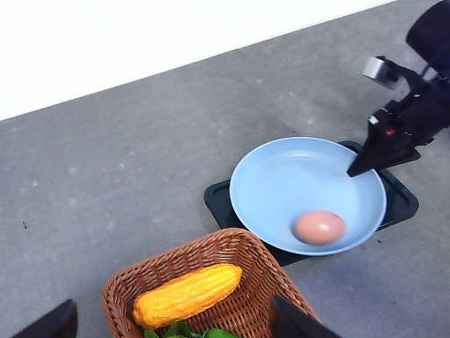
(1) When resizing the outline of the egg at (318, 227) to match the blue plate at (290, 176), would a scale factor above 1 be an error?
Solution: no
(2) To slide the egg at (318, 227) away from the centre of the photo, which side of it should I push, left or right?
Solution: left
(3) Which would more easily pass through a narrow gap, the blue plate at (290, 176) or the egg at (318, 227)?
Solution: the egg
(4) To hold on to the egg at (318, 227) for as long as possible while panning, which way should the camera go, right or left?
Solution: right
